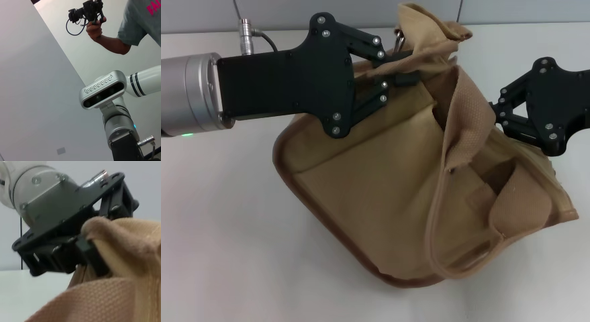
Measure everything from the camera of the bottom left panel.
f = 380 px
**In this picture, how far from the camera is the spot at (153, 215)? Reply in plain English.**
Estimated at 93.1 cm.

**How much distance separates the camera from the spot at (5, 223)? Reply in plain English.**
Its depth is about 83.8 cm.

**What depth does the camera see the spot at (16, 216) at? Reply in plain English.**
84.0 cm.

